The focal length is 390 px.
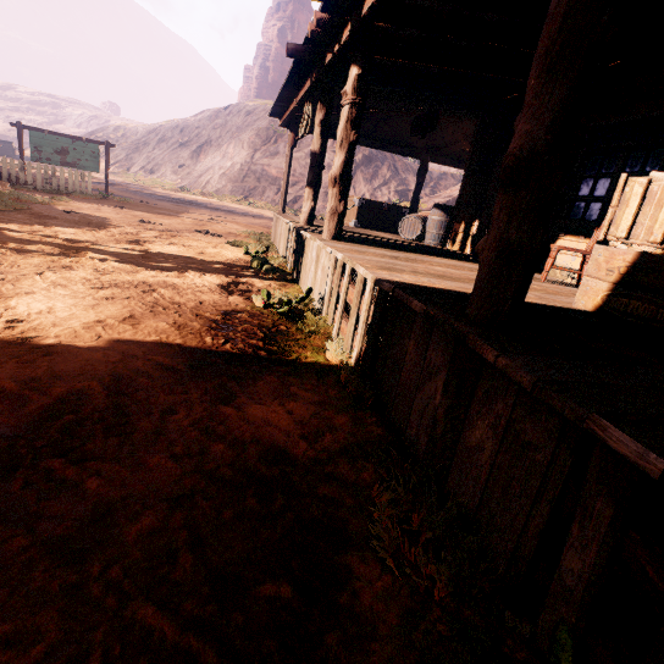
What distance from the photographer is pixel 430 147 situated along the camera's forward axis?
12.2m

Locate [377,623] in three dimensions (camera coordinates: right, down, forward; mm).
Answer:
(175, 1116, 1511)

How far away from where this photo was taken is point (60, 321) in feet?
12.1

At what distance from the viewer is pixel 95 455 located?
210cm

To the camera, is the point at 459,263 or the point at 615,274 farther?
the point at 459,263

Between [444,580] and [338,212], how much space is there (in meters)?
4.92

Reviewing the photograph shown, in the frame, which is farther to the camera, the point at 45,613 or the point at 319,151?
the point at 319,151

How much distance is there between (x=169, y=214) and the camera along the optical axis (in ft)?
50.4

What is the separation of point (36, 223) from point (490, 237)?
948cm

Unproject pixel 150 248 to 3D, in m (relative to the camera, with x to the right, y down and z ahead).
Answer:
(-3.69, -1.71, 7.96)

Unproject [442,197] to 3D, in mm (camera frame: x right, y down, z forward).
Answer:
(8047, -9839, 28296)

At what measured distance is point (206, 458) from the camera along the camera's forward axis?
2231mm

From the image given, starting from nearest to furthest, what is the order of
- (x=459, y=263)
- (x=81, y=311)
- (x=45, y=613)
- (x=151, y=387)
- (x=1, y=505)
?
1. (x=45, y=613)
2. (x=1, y=505)
3. (x=151, y=387)
4. (x=81, y=311)
5. (x=459, y=263)

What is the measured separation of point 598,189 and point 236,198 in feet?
119

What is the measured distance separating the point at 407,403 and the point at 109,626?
1946mm

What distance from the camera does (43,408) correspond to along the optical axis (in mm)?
2384

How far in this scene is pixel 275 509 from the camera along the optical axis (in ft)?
6.39

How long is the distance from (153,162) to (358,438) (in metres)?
62.3

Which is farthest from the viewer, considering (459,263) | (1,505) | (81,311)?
(459,263)

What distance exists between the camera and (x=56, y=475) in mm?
1920

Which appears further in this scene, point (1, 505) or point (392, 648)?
point (1, 505)

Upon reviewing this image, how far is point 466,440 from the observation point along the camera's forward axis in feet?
6.73

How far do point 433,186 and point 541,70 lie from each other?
5026 cm
